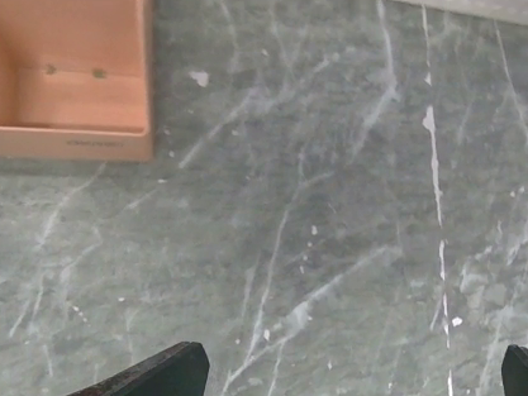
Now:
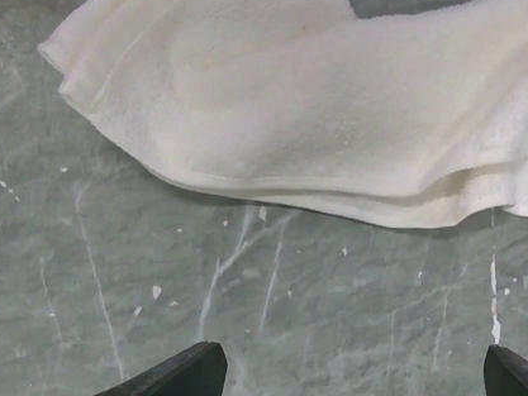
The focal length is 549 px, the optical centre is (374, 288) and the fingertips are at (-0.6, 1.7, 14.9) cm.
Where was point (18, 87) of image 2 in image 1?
[96, 241]
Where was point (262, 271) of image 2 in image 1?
[264, 379]
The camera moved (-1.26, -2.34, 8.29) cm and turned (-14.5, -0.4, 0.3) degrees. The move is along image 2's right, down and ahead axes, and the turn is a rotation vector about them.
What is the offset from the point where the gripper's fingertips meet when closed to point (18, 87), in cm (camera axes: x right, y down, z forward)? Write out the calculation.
Match in image 1: (96, 241)
Lens distortion: small
Without the rotation = (96, 241) rotated by (14.5, 0.4, -0.3) degrees = (85, 97)
Disparity in x = 85 − 18 = 67 px
Pixels from centre = 85 − 374 = -289 px
Depth = (focal length × move right − pixels from centre × move ahead) ÷ disparity = (549 × (-1.26) − (-289) × 8.29) ÷ 67 = (-691.74 − (-2395.81)) ÷ 67 = 1704.07 ÷ 67 = 25.4 cm
Right of the camera ≈ -16.7 cm
Down from the camera ≈ -9.5 cm
From the fingertips = (right, down, depth) − fingertips = (-16.7, -9.5, 25.4) − (-0.6, 1.7, 14.9) = (-16.1, -11.2, 10.5) cm
Between the fingers? no
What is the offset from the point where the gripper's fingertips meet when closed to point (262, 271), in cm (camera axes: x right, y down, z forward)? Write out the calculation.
Match in image 1: (264, 379)
Lens distortion: small
Without the rotation = (264, 379) rotated by (14.5, 0.4, -0.3) degrees = (269, 240)
Disparity in y = 240 − 271 = -31 px
Pixels from centre = 240 − 288 = -48 px
Depth = (focal length × move down − pixels from centre × move ahead) ÷ disparity = (549 × (-2.34) − (-48) × 8.29) ÷ (-31) = (-1284.66 − (-397.92)) ÷ (-31) = -886.74 ÷ (-31) = 28.6 cm
Right of the camera = (x − centre x) × depth ÷ focal length = (262 − 374) × 28.6 ÷ 549 = -5.8 cm
Down from the camera = (y − centre y) × depth ÷ focal length = (271 − 288) × 28.6 ÷ 549 = -0.9 cm
From the fingertips = (right, down, depth) − fingertips = (-5.8, -0.9, 28.6) − (-0.6, 1.7, 14.9) = (-5.2, -2.6, 13.7) cm
Between the fingers? no
